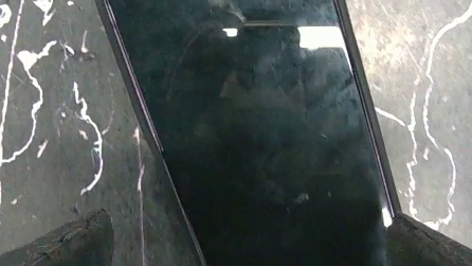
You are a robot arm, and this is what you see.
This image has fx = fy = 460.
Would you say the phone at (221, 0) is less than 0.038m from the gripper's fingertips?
no
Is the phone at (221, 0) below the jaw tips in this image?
no
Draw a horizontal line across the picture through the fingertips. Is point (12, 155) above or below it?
above
